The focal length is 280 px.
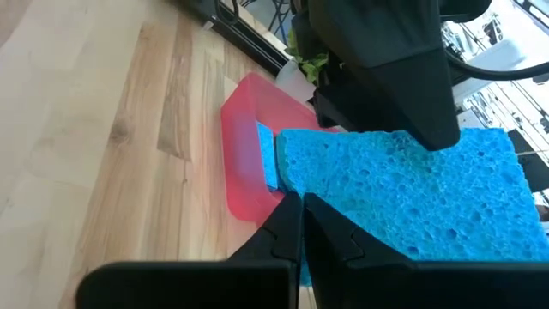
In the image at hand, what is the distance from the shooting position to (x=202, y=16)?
0.472 meters

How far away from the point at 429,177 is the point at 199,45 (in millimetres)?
424

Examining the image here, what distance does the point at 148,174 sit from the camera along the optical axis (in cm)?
26.4

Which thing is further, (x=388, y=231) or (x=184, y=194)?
(x=184, y=194)

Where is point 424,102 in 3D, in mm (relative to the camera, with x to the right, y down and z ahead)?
(59, -21, 108)

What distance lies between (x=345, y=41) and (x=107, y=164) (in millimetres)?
226

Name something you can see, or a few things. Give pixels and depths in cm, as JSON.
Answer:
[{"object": "red tray", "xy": [240, 163], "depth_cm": 32.0}]

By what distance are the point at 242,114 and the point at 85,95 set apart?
165 mm

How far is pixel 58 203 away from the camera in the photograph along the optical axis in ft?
0.652

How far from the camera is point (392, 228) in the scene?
10.7 cm

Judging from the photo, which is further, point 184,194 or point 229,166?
point 229,166

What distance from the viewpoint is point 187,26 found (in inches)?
17.92

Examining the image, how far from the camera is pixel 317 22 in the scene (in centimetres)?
10.1

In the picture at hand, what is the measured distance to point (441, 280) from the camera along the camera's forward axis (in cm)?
3.5

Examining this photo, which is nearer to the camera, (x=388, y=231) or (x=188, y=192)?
(x=388, y=231)

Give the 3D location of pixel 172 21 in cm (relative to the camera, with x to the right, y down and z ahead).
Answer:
(-15.7, -21.3, 43.3)

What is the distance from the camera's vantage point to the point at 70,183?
21.2 centimetres

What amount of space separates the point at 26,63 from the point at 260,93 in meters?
0.253
